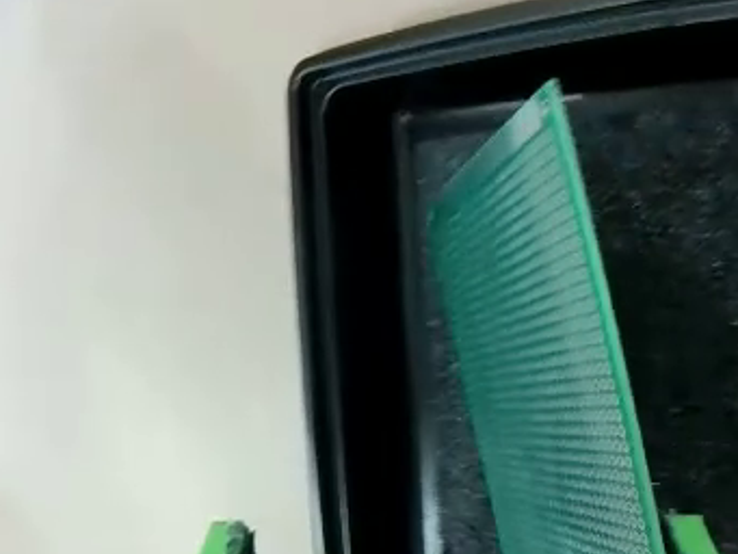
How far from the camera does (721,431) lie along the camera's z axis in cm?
15.1

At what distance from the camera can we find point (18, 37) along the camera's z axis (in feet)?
1.207

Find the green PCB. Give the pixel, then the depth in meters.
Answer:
[555,418], 0.143 meters

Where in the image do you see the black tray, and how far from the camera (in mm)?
[319,330], 198 mm

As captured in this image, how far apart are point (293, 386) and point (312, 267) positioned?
65mm

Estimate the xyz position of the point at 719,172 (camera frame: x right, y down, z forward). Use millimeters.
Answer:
(71, -22, 148)

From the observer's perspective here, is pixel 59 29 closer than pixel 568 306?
No

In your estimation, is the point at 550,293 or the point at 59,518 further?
the point at 59,518

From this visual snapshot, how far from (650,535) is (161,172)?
0.759 feet

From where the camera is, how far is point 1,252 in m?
0.393

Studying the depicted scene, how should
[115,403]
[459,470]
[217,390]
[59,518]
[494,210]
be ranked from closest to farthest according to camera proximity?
1. [494,210]
2. [459,470]
3. [217,390]
4. [115,403]
5. [59,518]

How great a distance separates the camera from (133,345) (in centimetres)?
30.9

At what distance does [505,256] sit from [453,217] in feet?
0.098

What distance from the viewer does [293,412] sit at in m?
0.250

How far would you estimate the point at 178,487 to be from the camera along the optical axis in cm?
29.9

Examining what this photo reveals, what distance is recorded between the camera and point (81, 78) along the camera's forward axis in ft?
1.063

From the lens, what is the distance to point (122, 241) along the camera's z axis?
0.309 m

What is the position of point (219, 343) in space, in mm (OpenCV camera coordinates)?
(-53, 23, 271)

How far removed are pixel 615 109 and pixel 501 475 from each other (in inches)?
3.49
